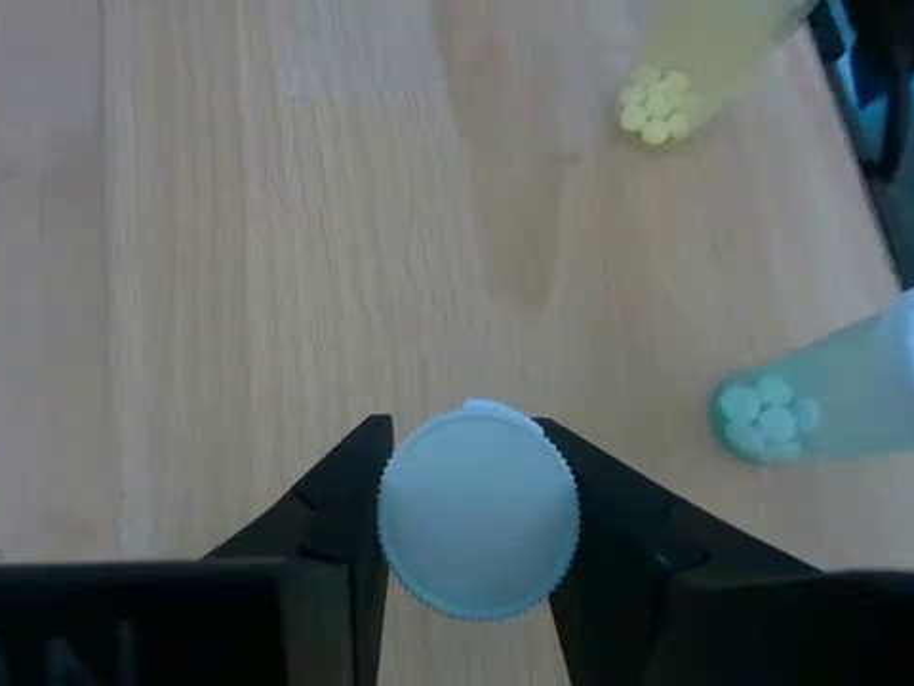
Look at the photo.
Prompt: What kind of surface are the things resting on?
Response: They are on a light brown wooden surface with visible grain.

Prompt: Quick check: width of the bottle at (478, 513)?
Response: 2.6 cm.

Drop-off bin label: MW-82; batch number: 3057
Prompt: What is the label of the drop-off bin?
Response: MW-82

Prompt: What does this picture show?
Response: A black gripper holds something with a round, pale, ridged-edged cap above a wooden surface, with a yellowish and a greenish see-through container of round tablets off to the right.

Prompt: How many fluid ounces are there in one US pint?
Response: One US pint is 16 US fluid ounces.

